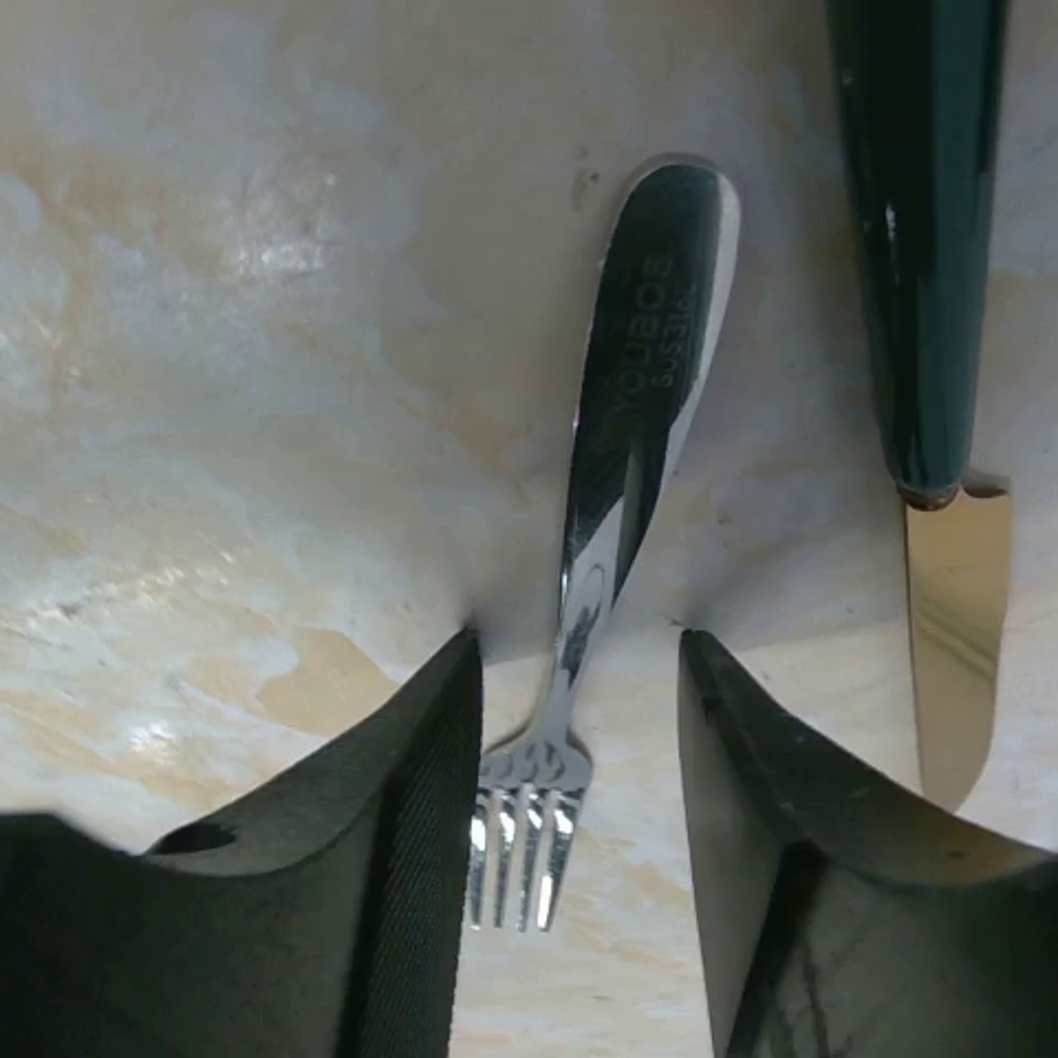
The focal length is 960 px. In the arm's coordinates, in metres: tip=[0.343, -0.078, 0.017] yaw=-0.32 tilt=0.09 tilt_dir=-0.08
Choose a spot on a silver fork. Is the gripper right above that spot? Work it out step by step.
Silver fork: at (664, 285)
Spot straight below the gripper: (579, 648)
Offset right in the picture ≈ 0.008 m
Offset up in the picture ≈ 0.067 m
Picture right, in the arm's axes = (cos(yaw), sin(yaw)) = (cos(-0.32), sin(-0.32)) = (0.949, -0.315)
Picture up, in the arm's axes = (-sin(yaw), cos(yaw)) = (0.315, 0.949)
Move = offset right × picture right + offset up × picture up = 0.008 × (0.949, -0.315) + 0.067 × (0.315, 0.949) = (0.029, 0.061) m
Goal = tip + move = (0.343, -0.078) + (0.029, 0.061) = (0.372, -0.017) m
Length of the move = √(0.029² + 0.061²) = 0.068 m
Lined up (within 0.02 m)? 0.068 ≥ 0.02, so no
